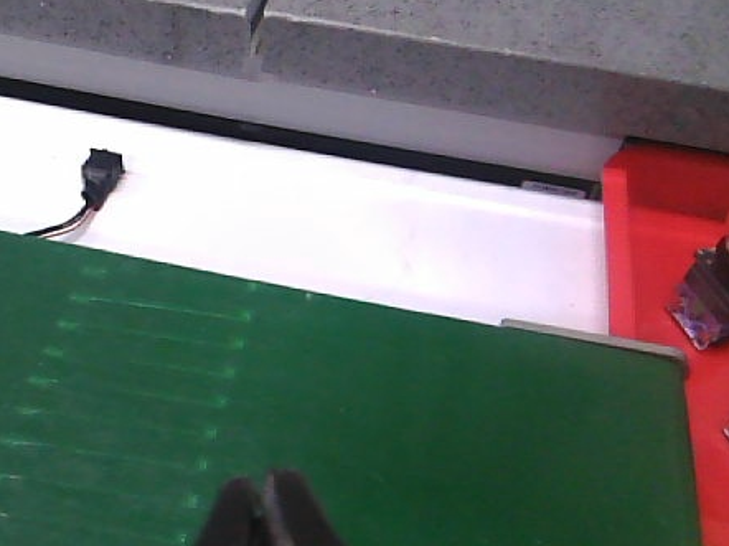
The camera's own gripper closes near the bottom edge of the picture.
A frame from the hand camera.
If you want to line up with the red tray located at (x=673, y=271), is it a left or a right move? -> right
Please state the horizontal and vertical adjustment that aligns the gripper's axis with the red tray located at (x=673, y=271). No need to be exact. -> right: 23 cm and down: 7 cm
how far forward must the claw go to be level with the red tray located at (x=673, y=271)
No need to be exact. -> around 35 cm
